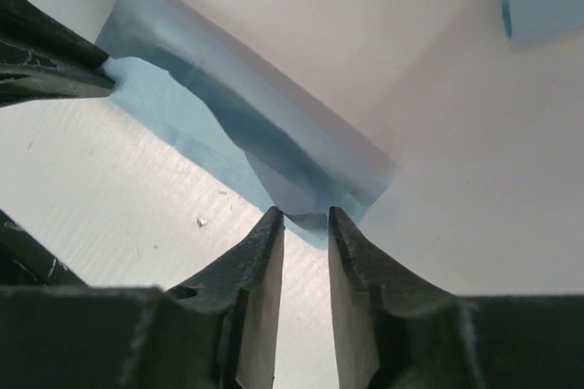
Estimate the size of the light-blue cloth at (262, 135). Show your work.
True size ≈ 14.4 cm
Edges: (107, 22), (366, 211)
Apparent size = √((366 - 107)² + (211 - 22)²) = 321 px
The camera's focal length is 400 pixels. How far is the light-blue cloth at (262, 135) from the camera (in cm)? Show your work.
Distance from the camera = focal length · true size / apparent size = 400 · 14.4 / 321 = 17.9 cm
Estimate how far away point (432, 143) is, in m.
0.17
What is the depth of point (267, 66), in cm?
17.1
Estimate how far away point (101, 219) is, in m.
0.20
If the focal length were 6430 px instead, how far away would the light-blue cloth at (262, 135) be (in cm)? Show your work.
Distance from the camera = focal length · true size / apparent size = 6430 · 14.4 / 321 = 288.4 cm
